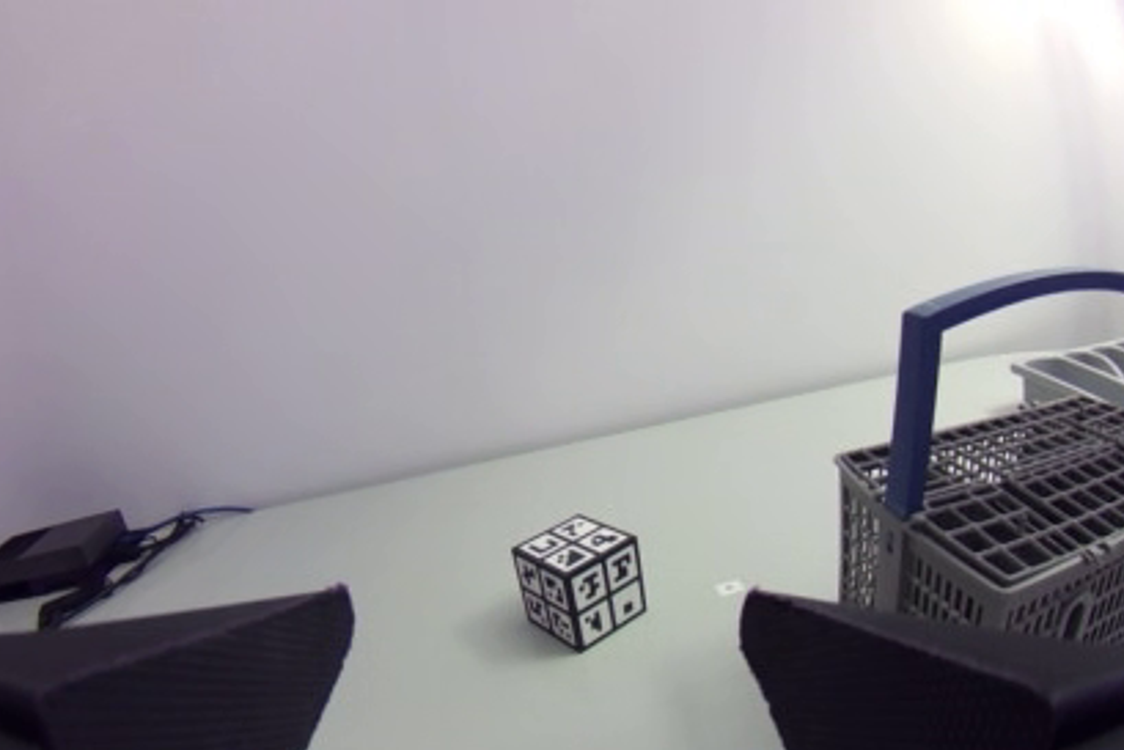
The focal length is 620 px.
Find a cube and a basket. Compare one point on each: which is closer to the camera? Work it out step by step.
Cube: at (583, 583), depth ~ 37.9 cm
Basket: at (1042, 537), depth ~ 19.1 cm
Compare the depths: 19.1 < 37.9
Answer: basket
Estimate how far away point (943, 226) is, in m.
0.75
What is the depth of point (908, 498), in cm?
23.1
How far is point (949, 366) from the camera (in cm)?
77.9
